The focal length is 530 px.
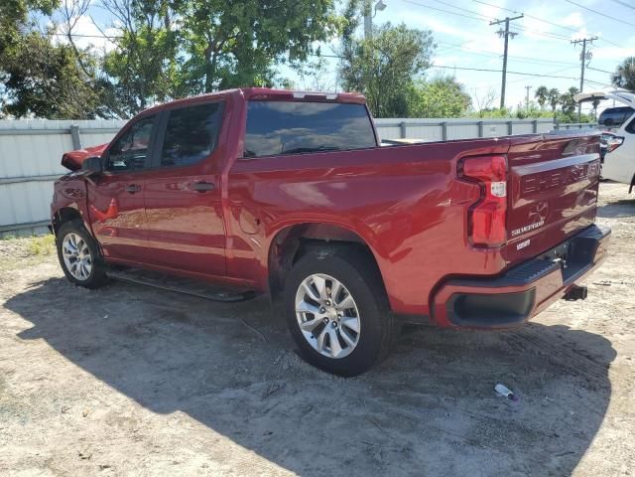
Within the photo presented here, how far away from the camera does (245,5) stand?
50.3 feet

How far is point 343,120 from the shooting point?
483cm

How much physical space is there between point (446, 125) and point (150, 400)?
751 inches

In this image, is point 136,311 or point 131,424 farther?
point 136,311

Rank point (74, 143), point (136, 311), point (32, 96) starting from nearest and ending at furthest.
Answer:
point (136, 311) → point (74, 143) → point (32, 96)

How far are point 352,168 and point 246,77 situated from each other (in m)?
14.3

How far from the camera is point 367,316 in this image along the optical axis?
3355 millimetres

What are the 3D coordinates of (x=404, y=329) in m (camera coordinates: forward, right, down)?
(4.50, 0.74, 0.77)

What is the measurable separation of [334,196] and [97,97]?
18.3m

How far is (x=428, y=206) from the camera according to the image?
116 inches

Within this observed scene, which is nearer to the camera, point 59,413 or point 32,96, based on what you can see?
point 59,413

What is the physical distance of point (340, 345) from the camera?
3613 mm

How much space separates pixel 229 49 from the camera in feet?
57.0

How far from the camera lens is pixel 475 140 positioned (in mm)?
2861

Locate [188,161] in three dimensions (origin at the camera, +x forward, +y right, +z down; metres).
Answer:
(4.51, -1.10, -0.65)

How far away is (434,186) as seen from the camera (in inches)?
115

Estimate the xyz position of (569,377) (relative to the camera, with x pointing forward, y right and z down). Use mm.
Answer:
(3527, 1676, 923)

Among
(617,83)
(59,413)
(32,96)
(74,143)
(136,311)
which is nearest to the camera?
(59,413)

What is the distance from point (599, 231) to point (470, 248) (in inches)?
65.4

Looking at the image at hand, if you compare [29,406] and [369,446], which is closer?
[369,446]

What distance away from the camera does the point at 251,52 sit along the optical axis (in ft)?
55.4

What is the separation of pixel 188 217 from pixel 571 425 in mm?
3190

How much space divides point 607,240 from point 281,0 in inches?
561
